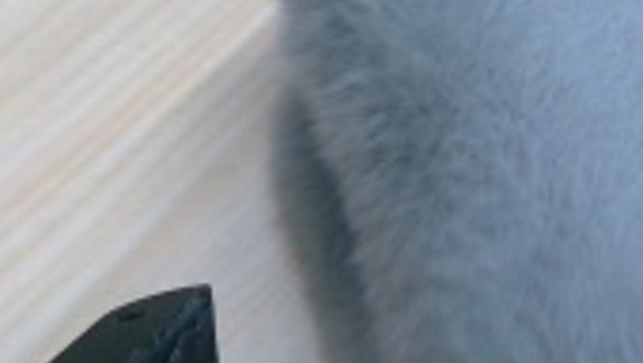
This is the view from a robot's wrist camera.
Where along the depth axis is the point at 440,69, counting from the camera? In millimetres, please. 163 millimeters.
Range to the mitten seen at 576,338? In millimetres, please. 128 millimeters.
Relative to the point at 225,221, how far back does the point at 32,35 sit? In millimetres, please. 32 millimeters.
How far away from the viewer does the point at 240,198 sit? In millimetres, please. 200 millimeters.
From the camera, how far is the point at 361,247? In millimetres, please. 166 millimeters.
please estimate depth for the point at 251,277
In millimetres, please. 188 millimeters.
